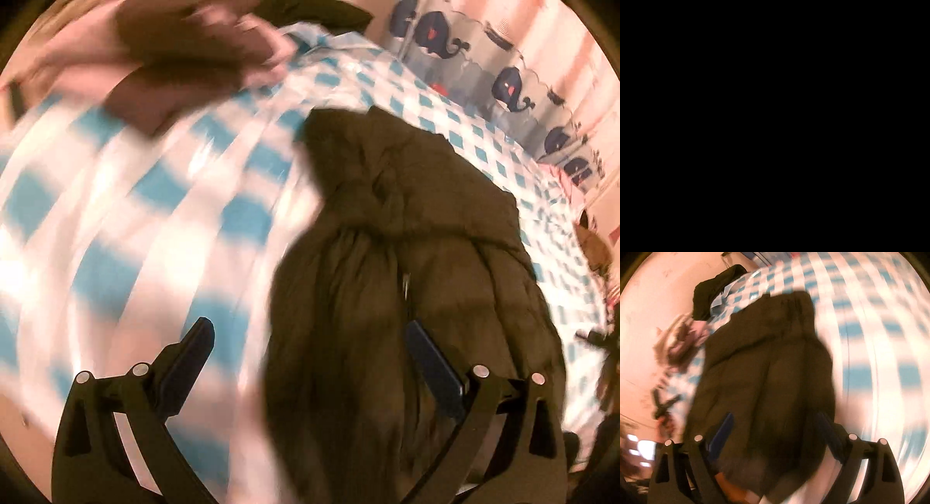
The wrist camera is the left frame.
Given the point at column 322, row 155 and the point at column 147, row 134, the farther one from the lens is the point at column 322, row 155.
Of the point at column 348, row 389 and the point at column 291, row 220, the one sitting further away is the point at column 291, row 220.
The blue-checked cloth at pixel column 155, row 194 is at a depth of 199mm.
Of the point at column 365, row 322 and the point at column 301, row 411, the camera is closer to the point at column 301, row 411.
